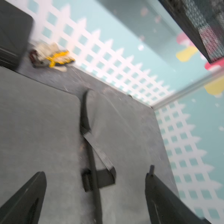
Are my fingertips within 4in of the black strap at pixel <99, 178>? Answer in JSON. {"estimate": false}
